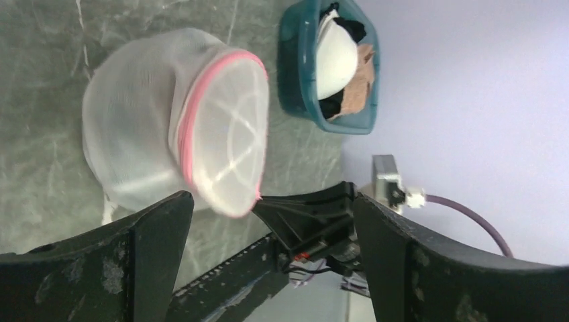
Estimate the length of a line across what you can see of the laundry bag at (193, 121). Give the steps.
True size ~ 16.2 cm
Edges: (82, 114), (267, 126)
Size in the image = sqrt((267 - 82)**2 + (126 - 114)**2) = 185 px
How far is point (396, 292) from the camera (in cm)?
9.1
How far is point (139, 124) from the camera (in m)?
0.224
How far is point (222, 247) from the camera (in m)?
0.418
